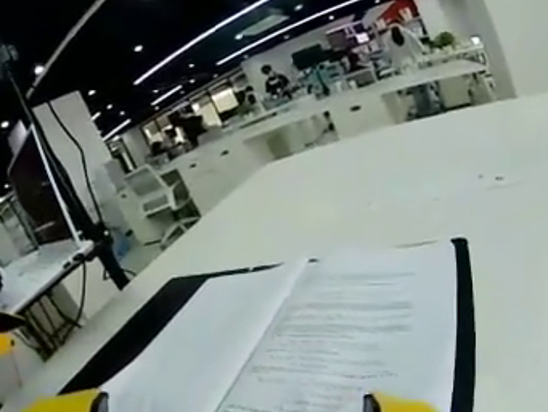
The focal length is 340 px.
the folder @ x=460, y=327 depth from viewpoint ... 24 centimeters.
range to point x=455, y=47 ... 445 centimeters.
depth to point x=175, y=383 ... 30 centimeters.
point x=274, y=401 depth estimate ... 24 centimeters.
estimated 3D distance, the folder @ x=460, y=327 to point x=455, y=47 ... 571 centimeters.
